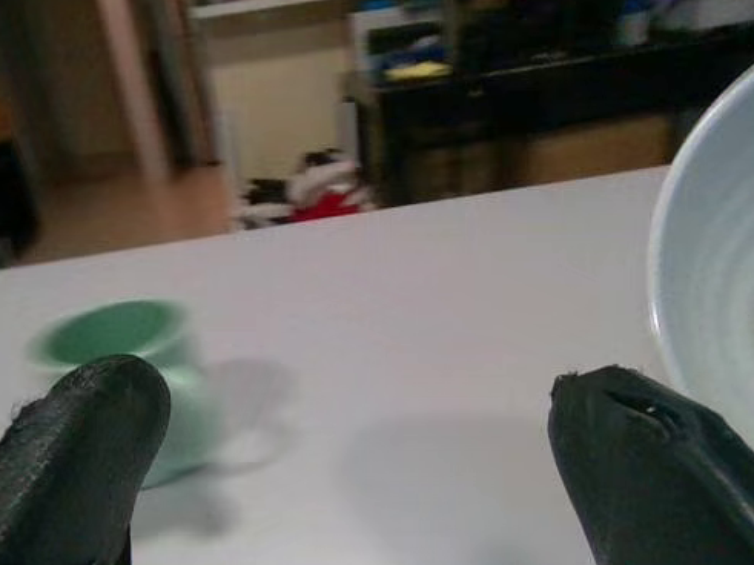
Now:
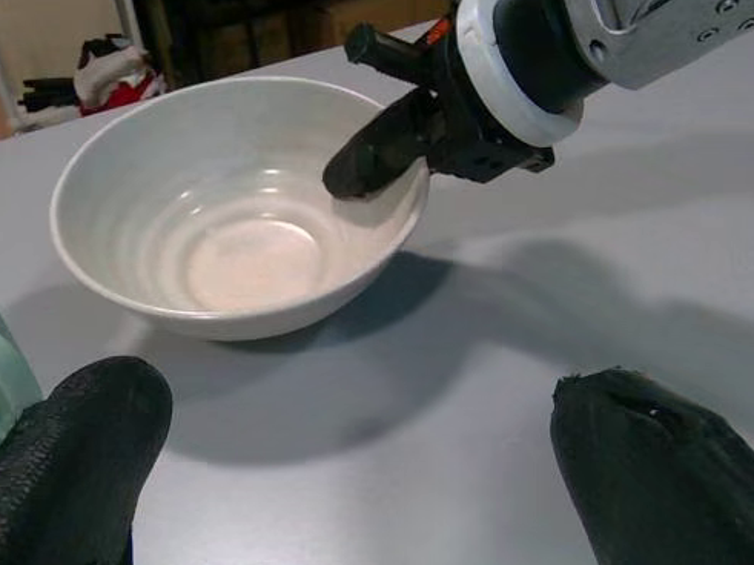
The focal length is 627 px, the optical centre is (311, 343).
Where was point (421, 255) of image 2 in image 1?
hidden
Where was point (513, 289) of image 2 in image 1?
hidden
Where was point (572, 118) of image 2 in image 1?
moved
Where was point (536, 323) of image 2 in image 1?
hidden
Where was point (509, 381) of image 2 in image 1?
hidden
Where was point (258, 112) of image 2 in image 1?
[445, 246]
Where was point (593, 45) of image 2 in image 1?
moved
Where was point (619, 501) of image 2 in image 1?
on the gripper
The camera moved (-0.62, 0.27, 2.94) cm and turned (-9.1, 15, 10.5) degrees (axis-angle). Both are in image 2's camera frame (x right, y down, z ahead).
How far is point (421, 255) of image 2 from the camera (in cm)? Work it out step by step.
Same point in image 1: hidden, so can't triangulate
Depth ≈ 33.1 cm
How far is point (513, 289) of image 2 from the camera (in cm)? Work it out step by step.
Same point in image 1: hidden, so can't triangulate
Depth ≈ 30.3 cm
